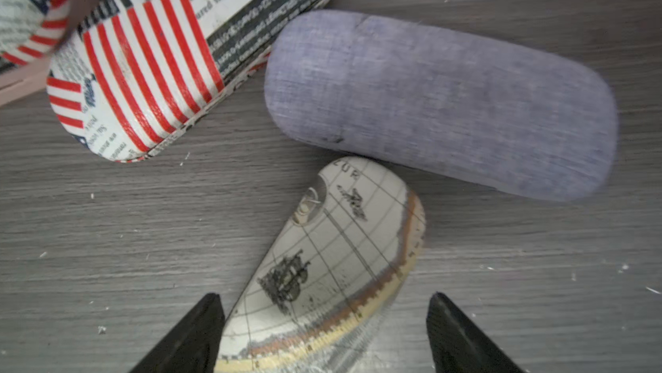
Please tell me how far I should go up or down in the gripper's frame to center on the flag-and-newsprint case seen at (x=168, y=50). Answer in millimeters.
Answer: 73mm up
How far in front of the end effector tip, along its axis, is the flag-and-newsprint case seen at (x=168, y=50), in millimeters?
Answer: 68mm
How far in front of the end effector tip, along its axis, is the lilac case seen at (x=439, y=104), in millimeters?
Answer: 49mm
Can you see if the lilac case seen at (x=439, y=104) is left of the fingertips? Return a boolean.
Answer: false
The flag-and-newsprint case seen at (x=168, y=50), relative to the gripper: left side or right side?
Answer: left
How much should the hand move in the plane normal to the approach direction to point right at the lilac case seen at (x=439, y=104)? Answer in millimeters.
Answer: 46mm right, then 55mm up
